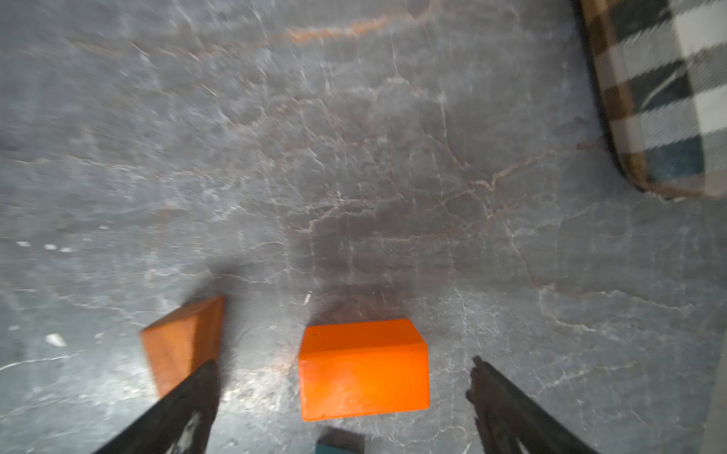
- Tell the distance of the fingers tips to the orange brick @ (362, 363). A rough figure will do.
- 2 centimeters
